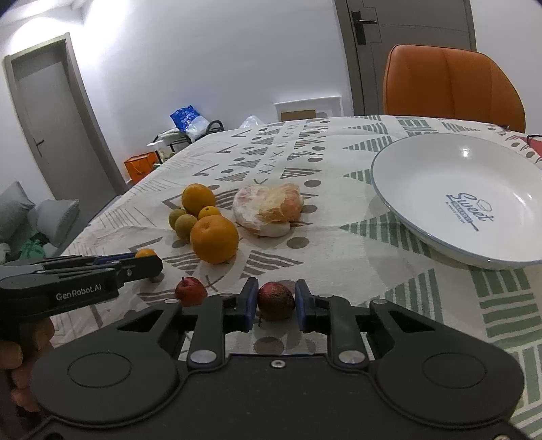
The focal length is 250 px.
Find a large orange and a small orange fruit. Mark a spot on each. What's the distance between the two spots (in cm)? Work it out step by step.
Large orange: pixel (213, 237), depth ≈ 19.9 cm
Small orange fruit: pixel (198, 196), depth ≈ 26.5 cm
Gap in the image plane ≈ 5.3 cm
Depth gap = 26.5 − 19.9 = 6.6 cm
Distance = √(gap in the image plane² + depth gap²) = √(5.3² + 6.6²) = 8.5 cm
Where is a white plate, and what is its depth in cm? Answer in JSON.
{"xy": [467, 194], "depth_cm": 20.3}
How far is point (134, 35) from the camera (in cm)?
148.4
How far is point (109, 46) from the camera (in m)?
1.577
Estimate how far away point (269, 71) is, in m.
1.519
